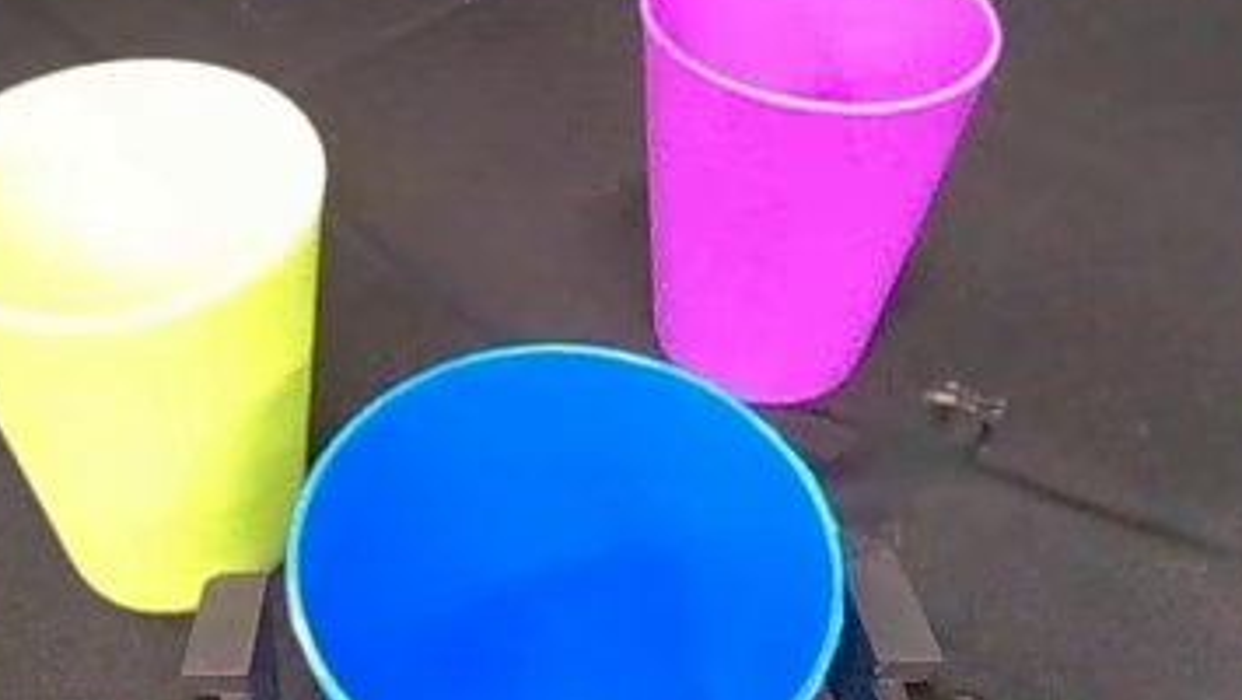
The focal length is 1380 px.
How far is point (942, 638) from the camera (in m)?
0.24
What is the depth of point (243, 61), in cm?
37.8
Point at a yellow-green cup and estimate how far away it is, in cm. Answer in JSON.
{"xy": [113, 222], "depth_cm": 23.8}
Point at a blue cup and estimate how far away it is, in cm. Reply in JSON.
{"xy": [565, 565], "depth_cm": 19.1}
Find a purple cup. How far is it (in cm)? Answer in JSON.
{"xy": [820, 57], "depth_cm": 28.5}
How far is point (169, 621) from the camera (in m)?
0.24
